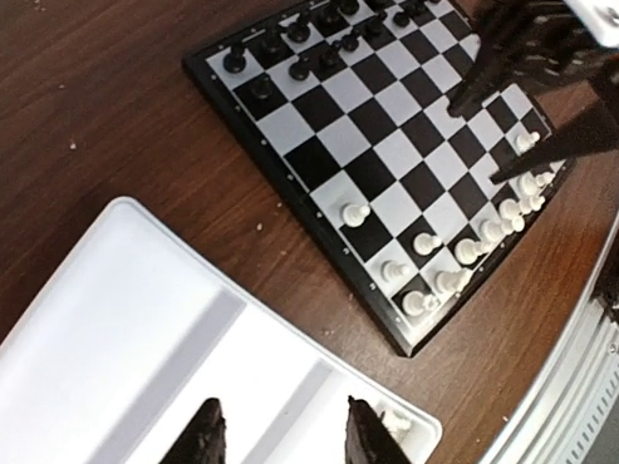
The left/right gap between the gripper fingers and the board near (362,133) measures six centimetres to the right.
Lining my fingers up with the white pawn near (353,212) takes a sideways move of five centimetres to the right.
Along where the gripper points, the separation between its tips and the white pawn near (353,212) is twenty centimetres.
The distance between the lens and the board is thirty-two centimetres.
